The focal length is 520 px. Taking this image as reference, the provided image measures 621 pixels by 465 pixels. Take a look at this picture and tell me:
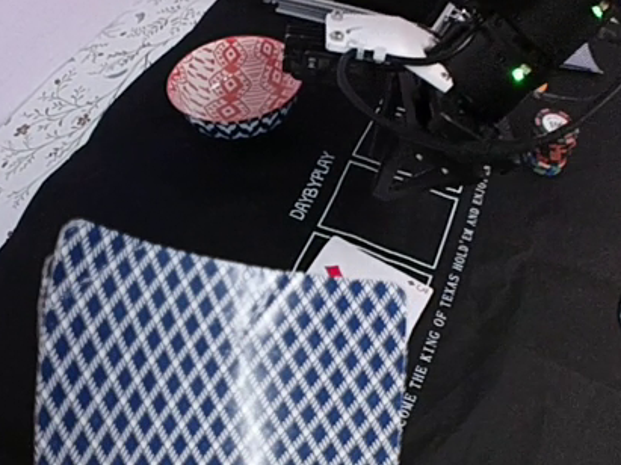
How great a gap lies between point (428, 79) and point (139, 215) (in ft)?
0.83

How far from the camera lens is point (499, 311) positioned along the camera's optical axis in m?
0.35

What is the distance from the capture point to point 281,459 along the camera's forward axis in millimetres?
70

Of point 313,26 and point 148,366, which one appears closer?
point 148,366

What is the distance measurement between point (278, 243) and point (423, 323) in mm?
123

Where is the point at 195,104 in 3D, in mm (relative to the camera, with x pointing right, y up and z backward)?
(-102, 117, -451)

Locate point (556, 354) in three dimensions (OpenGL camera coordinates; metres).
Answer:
(0.178, -0.082, -0.335)

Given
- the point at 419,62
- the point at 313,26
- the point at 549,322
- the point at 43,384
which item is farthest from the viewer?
the point at 549,322

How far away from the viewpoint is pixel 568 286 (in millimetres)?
364

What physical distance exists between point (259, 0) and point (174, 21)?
4.15 inches

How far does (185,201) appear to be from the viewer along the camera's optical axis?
16.27 inches

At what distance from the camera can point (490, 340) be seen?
13.47 inches

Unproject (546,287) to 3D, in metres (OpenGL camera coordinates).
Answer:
(0.180, -0.038, -0.364)

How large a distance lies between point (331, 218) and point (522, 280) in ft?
0.51

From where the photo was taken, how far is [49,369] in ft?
0.19

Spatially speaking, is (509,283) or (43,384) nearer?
(43,384)

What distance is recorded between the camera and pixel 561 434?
0.992 feet

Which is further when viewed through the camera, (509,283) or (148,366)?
(509,283)

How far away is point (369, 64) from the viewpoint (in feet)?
0.92

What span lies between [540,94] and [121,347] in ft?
1.70

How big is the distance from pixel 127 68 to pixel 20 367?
34.8 cm

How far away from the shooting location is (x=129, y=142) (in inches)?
17.80

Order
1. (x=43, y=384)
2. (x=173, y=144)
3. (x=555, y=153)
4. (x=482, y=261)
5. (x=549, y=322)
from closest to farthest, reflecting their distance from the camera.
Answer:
(x=43, y=384) < (x=549, y=322) < (x=482, y=261) < (x=555, y=153) < (x=173, y=144)
